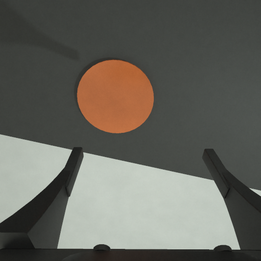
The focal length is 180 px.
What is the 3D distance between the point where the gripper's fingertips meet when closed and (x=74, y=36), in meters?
0.133

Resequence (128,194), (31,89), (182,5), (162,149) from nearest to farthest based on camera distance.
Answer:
1. (182,5)
2. (31,89)
3. (162,149)
4. (128,194)

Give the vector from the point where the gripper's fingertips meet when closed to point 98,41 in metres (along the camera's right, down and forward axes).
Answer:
(-0.040, -0.102, 0.055)

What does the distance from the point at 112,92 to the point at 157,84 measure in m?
0.050

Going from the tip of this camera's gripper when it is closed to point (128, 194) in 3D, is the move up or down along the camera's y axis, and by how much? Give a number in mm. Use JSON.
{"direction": "down", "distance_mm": 89}

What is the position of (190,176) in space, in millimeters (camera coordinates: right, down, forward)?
(91, 68, 264)

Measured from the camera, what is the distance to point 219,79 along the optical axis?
0.624 ft

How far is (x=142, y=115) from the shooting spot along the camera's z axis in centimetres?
20.6

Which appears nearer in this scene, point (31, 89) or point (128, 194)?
point (31, 89)

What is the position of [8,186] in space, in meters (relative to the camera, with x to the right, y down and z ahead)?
(-0.191, 0.087, 0.273)

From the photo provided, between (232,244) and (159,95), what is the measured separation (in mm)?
364

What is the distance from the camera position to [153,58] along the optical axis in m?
0.179

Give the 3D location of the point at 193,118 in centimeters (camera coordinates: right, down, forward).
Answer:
(7.6, -1.5, 21.3)

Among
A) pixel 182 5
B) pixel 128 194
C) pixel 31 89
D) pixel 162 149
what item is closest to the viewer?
pixel 182 5

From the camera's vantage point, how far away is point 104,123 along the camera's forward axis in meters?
0.212

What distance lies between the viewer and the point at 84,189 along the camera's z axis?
0.277 m

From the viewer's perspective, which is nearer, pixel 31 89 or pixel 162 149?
pixel 31 89

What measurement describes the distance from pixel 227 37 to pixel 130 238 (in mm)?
366

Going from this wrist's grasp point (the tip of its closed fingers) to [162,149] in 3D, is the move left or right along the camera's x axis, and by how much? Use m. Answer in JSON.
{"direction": "right", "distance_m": 0.035}

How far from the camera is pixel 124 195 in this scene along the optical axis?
286mm

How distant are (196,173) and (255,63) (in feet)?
0.518

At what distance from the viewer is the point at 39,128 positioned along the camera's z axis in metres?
0.220

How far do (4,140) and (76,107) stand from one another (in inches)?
4.46

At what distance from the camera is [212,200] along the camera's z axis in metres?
0.292

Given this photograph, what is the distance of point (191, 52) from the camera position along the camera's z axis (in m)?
0.176

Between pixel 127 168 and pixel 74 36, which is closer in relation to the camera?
pixel 74 36

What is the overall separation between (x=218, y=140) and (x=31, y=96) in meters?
0.235
